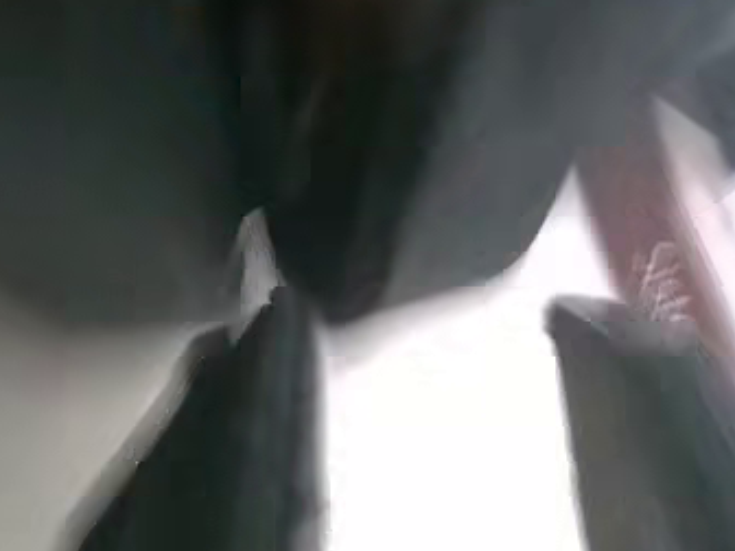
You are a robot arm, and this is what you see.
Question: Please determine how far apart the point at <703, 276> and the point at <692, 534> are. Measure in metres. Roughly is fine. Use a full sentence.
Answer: A straight line from the point at <703, 276> to the point at <692, 534> would be 0.32 m long.

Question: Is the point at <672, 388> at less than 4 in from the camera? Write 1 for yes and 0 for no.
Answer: 1

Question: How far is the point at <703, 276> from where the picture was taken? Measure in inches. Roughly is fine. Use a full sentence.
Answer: Along the camera's viewing axis, the point at <703, 276> is 14 in out.

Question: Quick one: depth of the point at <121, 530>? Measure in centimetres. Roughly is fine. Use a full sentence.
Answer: The point at <121, 530> sits 6 cm from the camera.

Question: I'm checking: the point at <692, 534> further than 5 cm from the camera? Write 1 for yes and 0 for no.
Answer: 1

